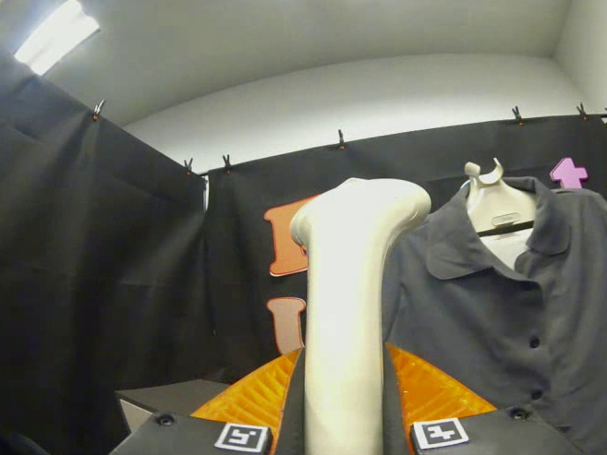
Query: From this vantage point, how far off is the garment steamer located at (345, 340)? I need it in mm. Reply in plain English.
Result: Close to 108 millimeters.
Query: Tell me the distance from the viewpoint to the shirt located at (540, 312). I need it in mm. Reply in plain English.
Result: Somewhere near 304 millimeters.
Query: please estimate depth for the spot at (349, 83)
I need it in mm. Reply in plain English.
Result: About 2068 millimeters from the camera.
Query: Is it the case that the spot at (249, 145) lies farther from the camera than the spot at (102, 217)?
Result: yep
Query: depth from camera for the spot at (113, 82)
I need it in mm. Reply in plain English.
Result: Somewhere near 1986 millimeters.
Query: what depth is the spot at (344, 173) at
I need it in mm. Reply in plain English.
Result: The camera is 1259 millimeters from the spot at (344, 173).
